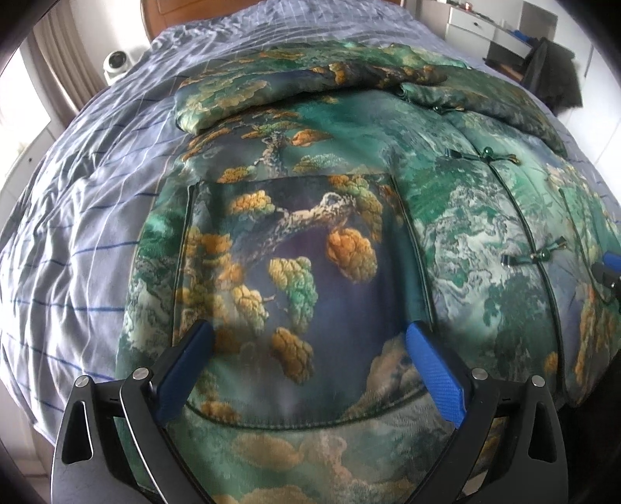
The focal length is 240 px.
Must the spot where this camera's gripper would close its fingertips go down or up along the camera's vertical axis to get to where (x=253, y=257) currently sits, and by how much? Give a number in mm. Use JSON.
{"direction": "up", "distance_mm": 34}

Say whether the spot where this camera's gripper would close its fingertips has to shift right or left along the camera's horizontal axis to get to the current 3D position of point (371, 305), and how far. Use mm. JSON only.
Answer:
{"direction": "right", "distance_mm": 29}

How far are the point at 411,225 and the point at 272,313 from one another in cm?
8.9

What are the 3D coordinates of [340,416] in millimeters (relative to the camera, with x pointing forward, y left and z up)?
(87, -13, -70)

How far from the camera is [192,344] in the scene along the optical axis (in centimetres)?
8.3

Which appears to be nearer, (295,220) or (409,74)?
(295,220)

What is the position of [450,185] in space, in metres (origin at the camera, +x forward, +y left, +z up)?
(0.137, -0.096, 0.048)

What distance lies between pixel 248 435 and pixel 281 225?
0.108 meters

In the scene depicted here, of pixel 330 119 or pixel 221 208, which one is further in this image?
pixel 330 119

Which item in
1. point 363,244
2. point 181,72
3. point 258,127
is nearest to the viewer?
point 363,244

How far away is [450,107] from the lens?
0.201 m

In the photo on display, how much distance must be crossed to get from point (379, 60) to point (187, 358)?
366mm

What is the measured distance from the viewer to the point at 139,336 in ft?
0.323

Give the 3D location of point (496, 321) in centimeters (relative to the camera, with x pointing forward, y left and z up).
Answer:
(9.5, -10.0, -3.5)

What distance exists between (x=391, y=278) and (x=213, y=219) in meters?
0.103

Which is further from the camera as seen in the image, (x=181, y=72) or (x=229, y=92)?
(x=181, y=72)

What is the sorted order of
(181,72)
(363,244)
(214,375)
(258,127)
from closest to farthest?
(214,375)
(363,244)
(258,127)
(181,72)

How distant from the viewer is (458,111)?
0.196 m

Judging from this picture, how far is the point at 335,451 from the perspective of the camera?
0.265ft

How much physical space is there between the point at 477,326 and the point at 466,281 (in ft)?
0.082

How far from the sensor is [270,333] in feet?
0.337

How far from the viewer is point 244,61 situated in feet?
0.796

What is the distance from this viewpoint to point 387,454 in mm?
78

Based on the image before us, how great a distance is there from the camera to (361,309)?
106 mm

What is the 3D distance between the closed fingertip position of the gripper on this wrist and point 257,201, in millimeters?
73

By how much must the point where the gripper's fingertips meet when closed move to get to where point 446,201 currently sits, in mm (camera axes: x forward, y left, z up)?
(0, -87, 70)

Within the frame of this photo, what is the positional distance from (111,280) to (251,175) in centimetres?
13.7
